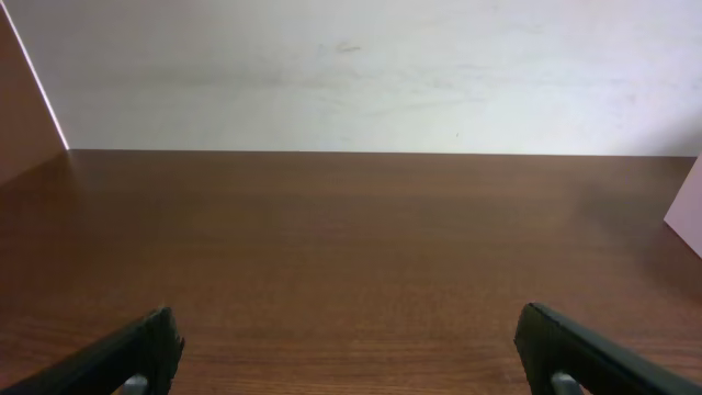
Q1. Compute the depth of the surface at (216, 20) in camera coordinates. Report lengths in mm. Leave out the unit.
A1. 535

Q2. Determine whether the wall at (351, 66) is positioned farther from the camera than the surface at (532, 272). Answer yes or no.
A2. yes

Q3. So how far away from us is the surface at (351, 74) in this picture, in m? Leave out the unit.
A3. 0.565

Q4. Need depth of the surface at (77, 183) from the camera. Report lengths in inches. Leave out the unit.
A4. 21.2

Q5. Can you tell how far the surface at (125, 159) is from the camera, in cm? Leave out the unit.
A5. 61.5

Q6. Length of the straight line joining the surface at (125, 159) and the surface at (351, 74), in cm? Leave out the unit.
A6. 41.8

